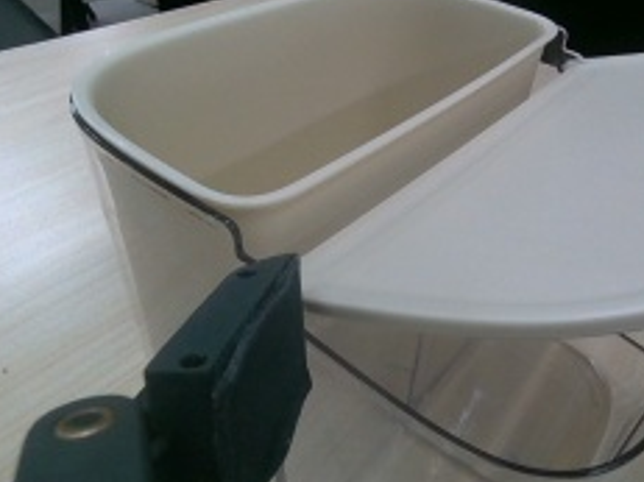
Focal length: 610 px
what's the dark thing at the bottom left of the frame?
It looks like part of the gripper, a dark jaw with small holes in it.
Is pixel (232,344) nearer to the camera than pixel (57,110), or the other way round?
Pixel (232,344).
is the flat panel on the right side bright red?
No, the flat panel on the right is white.
Which is nearest the camera out of the cream inner bucket at (296,90) and pixel (48,190)?
The cream inner bucket at (296,90).
Pixel (252,332) or pixel (570,466), farther from camera?
Pixel (570,466).
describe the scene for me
A container with an open cream compartment and a clear section sits on a light wood-grain surface. A smooth, pale panel covers part of the clear section, and thin dark edging runs along the rims. A dark gripper finger reaches in close to the container.
am i right that pixel (299,6) is further from camera than pixel (347,221)
True or false?
True.
